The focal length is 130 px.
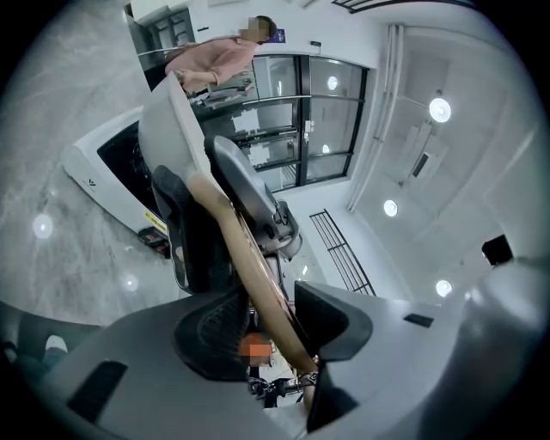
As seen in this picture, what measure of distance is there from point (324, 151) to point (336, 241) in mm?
2503

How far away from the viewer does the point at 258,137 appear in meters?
2.516

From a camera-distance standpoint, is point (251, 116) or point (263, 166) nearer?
point (251, 116)

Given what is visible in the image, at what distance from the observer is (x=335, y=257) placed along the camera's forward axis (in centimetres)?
332.4

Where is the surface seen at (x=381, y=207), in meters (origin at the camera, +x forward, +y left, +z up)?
(2.895, -2.928, 0.337)

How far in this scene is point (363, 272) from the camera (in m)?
2.864

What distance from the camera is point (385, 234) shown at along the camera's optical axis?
296.4 centimetres

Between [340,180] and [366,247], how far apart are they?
6.825 ft

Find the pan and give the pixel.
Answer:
[168, 130]

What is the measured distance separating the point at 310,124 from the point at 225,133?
6.018ft

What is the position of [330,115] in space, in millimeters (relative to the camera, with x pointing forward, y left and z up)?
(2318, -1287, 2353)

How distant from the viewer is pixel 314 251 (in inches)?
140.34

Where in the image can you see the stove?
(95, 168)

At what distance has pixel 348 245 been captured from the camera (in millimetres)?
3369

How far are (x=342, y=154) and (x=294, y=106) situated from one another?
1756 mm

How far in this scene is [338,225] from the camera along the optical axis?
12.315ft

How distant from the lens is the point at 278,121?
7.624 ft
